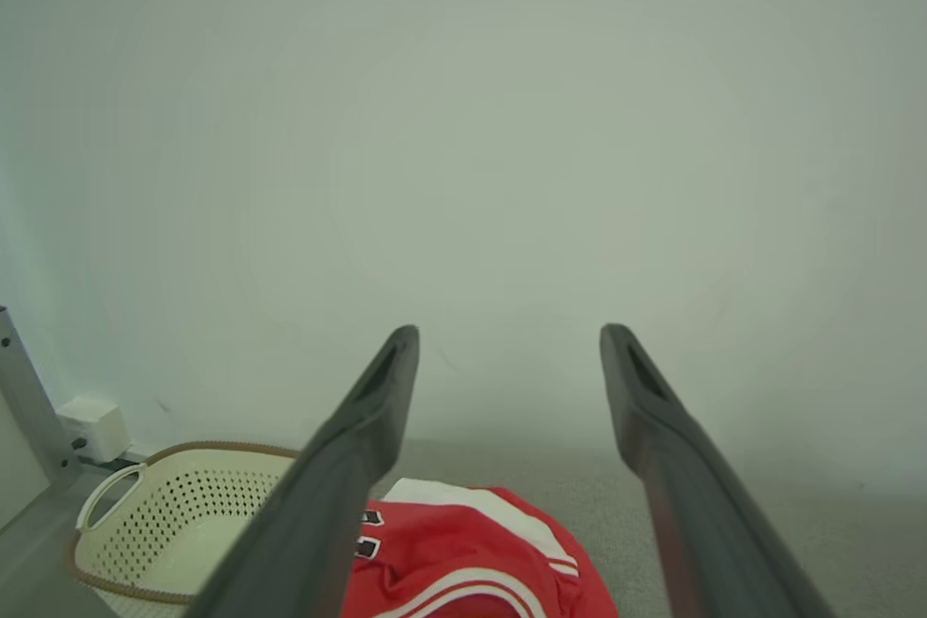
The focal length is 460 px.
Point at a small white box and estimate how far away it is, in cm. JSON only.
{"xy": [90, 416], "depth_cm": 61.6}
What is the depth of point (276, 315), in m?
0.53
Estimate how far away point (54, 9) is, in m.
0.45
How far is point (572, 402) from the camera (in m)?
0.51
